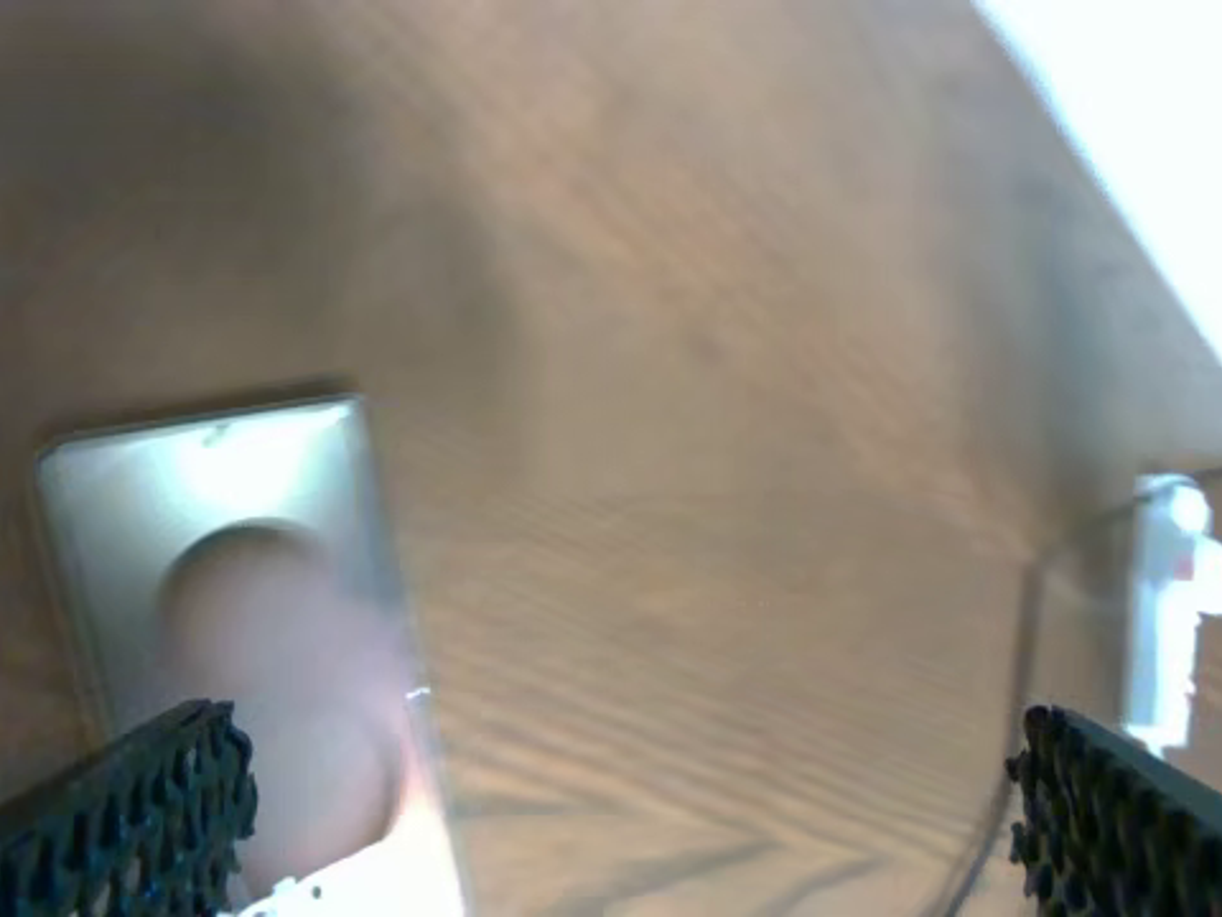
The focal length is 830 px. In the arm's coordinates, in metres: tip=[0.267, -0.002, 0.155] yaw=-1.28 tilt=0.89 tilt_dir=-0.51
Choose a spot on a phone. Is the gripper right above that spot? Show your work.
Phone: pixel (217, 538)
Where the gripper would land: (228, 639)
Error right in the image ≈ -0.005 m
Error up in the image ≈ 0.026 m
Image right, in the arm's axes = (cos(yaw), sin(yaw)) = (cos(-1.28), sin(-1.28)) = (0.287, -0.958)
Image up, in the arm's axes = (-sin(yaw), cos(yaw)) = (0.958, 0.287)
Move = error right × image right + error up × image up = -0.005 × (0.287, -0.958) + 0.026 × (0.958, 0.287) = (0.023, 0.012) m
Goal = tip + move = (0.267, -0.002) + (0.023, 0.012) = (0.290, 0.010) m
Distance to move = √(0.023² + 0.012²) = 0.026 m
Lined up (within 0.02 m)? 0.026 ≥ 0.02, so no
